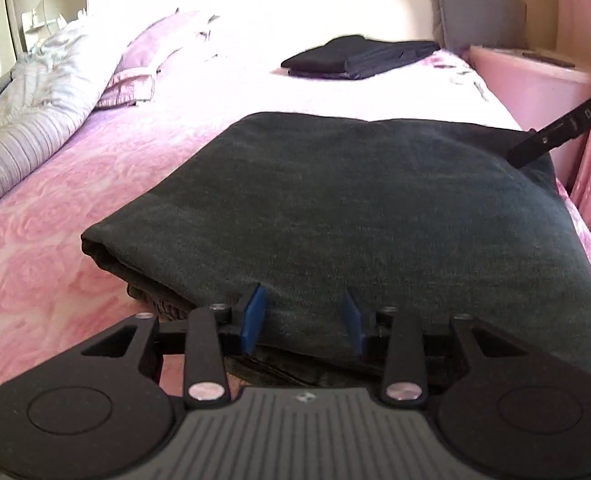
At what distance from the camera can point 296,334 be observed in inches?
5.46

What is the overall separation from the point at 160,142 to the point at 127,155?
0.181 feet

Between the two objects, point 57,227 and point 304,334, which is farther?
point 57,227

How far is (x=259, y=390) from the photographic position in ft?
0.215

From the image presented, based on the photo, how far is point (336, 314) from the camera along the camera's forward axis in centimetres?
14.3

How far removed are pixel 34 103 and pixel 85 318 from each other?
597 mm

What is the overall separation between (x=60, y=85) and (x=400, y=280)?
75.5 cm

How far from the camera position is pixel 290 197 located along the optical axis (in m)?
0.209

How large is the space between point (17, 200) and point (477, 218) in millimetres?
592

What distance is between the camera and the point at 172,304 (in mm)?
168

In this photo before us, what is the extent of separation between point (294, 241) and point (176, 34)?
0.873 metres

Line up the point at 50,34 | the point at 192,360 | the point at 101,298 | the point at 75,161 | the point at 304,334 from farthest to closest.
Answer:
the point at 50,34 → the point at 75,161 → the point at 101,298 → the point at 304,334 → the point at 192,360

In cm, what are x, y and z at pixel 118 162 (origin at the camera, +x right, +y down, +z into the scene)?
(-25.6, -10.7, 42.7)

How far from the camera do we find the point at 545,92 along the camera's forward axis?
25.98 inches

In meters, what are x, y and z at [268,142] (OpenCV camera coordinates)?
(-0.021, -0.076, 0.258)

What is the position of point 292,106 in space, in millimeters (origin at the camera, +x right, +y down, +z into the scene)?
(-6, -204, 489)

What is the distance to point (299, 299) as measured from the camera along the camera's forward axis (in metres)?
0.151

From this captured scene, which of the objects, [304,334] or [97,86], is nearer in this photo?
[304,334]

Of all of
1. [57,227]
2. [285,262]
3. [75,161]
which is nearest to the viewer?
[285,262]

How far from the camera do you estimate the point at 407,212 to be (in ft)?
0.614

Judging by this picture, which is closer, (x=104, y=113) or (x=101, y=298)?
(x=101, y=298)

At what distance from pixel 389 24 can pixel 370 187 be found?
2.969 ft

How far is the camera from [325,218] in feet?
0.631
